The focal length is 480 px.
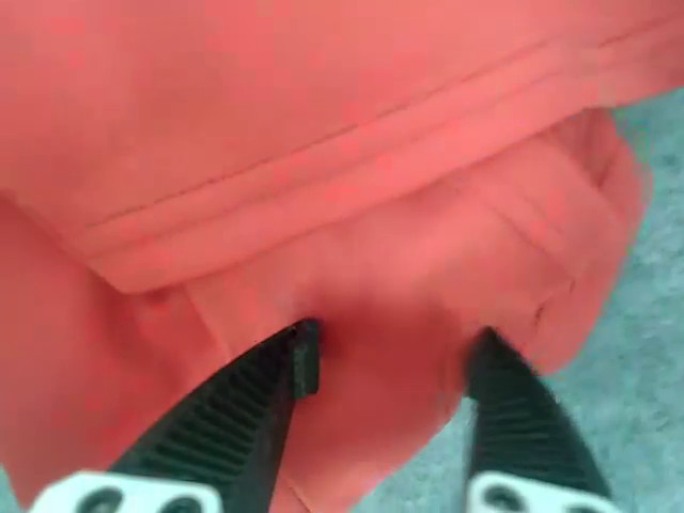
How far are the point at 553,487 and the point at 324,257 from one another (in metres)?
0.071

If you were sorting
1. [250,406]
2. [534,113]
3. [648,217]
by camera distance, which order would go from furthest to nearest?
[648,217], [534,113], [250,406]

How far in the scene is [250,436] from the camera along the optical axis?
0.295 ft

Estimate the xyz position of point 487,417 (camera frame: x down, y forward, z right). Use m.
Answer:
(0.031, 0.095, 0.027)

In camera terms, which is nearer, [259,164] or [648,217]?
[259,164]

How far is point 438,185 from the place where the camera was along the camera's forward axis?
12.6 centimetres

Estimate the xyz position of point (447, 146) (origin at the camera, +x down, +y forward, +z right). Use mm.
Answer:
(-28, 120, 24)

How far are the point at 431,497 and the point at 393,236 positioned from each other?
0.099 meters

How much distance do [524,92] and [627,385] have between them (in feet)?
0.334

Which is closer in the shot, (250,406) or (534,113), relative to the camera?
(250,406)

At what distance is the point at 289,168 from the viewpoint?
113 millimetres

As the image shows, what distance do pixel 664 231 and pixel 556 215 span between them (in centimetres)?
4.2

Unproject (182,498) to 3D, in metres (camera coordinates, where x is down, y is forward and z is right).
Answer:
(0.036, 0.073, -0.026)

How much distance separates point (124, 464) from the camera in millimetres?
80

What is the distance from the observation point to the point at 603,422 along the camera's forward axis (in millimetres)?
160

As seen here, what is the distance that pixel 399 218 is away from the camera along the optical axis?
12.4cm

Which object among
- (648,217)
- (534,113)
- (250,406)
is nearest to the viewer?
(250,406)

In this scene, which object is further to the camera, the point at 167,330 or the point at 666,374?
the point at 666,374

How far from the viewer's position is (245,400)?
0.324 ft

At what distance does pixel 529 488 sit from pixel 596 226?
0.082 m

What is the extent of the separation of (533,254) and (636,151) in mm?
44

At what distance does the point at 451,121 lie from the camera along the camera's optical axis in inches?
4.69

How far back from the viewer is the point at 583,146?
0.129 meters
